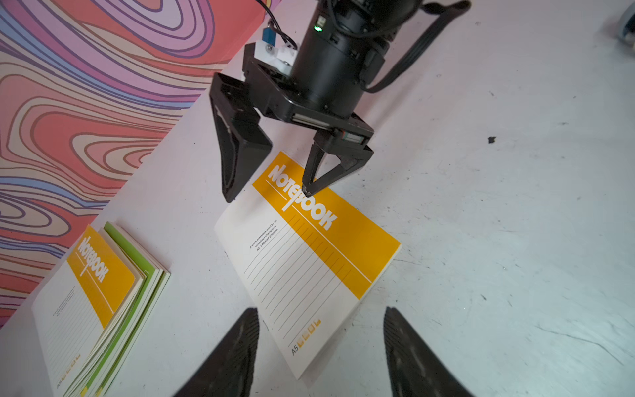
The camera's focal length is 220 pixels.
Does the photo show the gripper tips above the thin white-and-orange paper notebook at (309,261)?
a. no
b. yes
a
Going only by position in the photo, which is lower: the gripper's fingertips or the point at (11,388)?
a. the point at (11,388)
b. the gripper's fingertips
a
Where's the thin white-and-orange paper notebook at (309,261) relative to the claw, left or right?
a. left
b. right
a
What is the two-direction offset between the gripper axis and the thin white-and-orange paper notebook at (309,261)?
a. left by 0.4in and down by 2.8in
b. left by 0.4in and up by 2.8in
a
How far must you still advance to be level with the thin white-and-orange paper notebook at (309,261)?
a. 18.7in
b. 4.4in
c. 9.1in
b
